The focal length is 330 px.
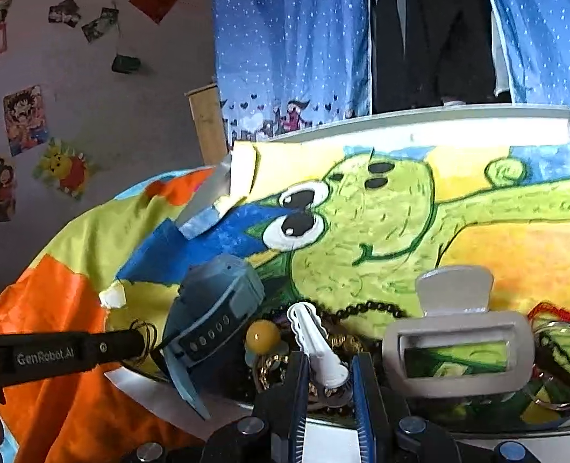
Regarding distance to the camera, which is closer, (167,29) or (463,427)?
(463,427)

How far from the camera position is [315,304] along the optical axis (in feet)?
0.63

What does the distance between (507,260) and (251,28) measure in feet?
3.96

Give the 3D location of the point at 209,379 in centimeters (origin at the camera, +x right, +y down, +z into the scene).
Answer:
(-4.4, 8.1, 16.9)

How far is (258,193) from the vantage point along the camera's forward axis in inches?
13.22

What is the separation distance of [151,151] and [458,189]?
226.6cm

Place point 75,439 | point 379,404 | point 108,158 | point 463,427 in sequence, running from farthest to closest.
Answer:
point 108,158, point 75,439, point 463,427, point 379,404

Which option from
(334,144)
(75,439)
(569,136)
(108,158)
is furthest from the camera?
(108,158)

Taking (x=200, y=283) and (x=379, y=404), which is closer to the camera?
(x=379, y=404)

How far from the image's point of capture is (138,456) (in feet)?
0.19

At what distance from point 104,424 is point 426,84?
1031mm

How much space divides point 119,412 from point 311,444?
0.14 m

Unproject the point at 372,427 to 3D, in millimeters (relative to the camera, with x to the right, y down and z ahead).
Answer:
(21, 49, 70)

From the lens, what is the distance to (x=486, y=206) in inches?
7.65

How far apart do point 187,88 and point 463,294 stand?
2.59 meters

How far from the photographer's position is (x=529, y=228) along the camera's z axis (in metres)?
0.17

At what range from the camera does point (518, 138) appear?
0.22 m

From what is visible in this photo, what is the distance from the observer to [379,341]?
153 mm

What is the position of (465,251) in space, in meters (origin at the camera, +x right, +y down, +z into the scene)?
(0.107, 0.009, 0.176)

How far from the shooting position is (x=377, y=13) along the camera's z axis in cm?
80.5

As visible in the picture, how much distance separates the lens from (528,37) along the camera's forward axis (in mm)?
578

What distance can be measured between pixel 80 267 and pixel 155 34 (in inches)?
91.42

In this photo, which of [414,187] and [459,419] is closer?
[459,419]
